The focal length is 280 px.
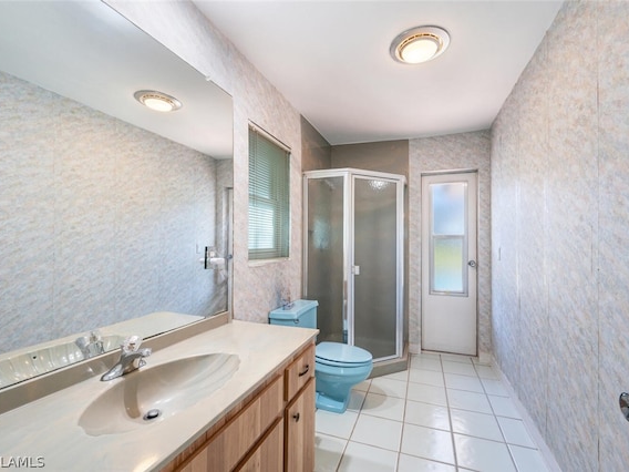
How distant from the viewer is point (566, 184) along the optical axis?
4.32 ft

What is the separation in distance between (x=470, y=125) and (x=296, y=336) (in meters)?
2.82

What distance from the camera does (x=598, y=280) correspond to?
106 centimetres

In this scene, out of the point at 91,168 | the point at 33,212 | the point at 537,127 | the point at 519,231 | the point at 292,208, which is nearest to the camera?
the point at 33,212

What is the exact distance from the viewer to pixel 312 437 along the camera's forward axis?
1.39 meters

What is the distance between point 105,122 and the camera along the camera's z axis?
3.45 feet

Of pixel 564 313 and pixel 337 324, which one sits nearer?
pixel 564 313

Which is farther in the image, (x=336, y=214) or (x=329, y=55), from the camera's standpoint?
(x=336, y=214)

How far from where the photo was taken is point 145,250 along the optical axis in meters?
1.21

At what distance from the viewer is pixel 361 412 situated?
6.78 feet

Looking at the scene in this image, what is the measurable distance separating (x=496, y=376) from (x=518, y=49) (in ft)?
8.80

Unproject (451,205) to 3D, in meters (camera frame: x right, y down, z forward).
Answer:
(1.58, -0.35, 3.19)

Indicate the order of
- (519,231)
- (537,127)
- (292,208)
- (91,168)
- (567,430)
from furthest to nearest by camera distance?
1. (292,208)
2. (519,231)
3. (537,127)
4. (567,430)
5. (91,168)

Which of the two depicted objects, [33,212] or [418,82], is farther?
[418,82]

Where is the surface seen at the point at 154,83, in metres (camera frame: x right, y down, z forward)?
(-0.71, -0.68, 1.26)

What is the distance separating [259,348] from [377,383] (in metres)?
1.76

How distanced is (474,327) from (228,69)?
3386mm

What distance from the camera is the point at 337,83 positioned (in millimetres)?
2130

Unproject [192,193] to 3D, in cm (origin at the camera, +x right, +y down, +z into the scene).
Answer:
(-63, -22, 145)

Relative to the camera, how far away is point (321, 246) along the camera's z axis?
2.75 meters

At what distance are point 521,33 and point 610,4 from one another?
0.67 m

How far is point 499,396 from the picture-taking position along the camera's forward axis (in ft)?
7.44

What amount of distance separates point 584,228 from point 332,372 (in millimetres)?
1646
